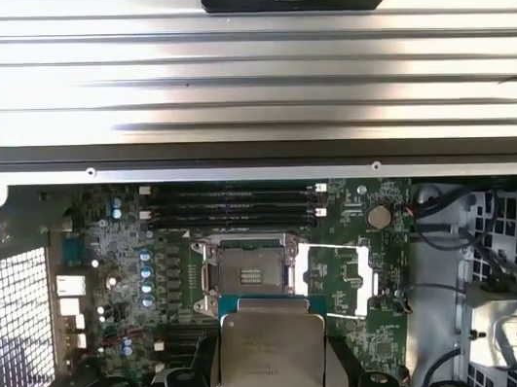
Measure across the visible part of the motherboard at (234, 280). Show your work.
Actual size ≈ 28.5 cm
Edge pixels: (88, 285), (408, 276)
Size in the image = √((408 - 88)² + (285 - 276)²) = 320 px
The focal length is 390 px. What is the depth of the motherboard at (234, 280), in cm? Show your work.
Distance = focal length · actual size / size in the image = 390 · 28.5 / 320 = 34.7 cm
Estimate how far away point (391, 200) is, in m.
0.341
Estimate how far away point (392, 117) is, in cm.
35.3
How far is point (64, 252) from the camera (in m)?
0.326
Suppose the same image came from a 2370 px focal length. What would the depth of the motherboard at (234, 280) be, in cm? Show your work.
Distance = focal length · actual size / size in the image = 2370 · 28.5 / 320 = 211.1 cm
